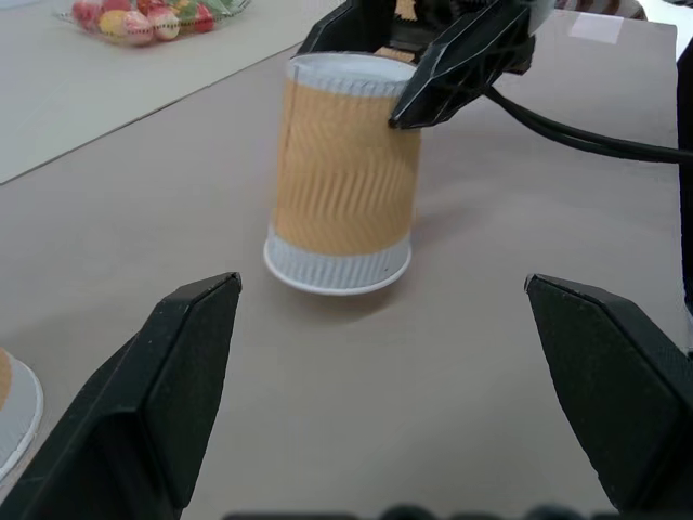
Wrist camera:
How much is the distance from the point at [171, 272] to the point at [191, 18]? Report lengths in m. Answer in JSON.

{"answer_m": 0.406}

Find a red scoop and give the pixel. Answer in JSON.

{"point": null}

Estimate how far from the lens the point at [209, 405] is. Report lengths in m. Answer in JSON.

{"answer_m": 0.079}

